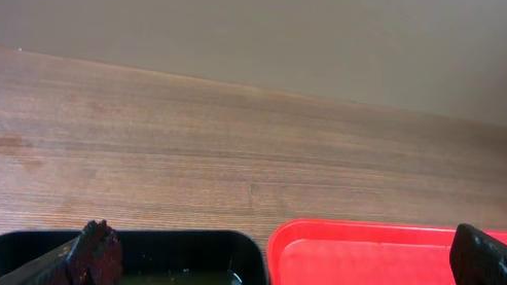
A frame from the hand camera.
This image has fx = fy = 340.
To point the jaws dead-on at the black tray seen at (159, 252), how much should they move horizontally and vertically in the gripper's frame? -> 9.5cm to the left, 12.7cm down
In the approach direction, what's the distance between the fingertips and the black tray seen at (159, 252)? -> around 11.4cm
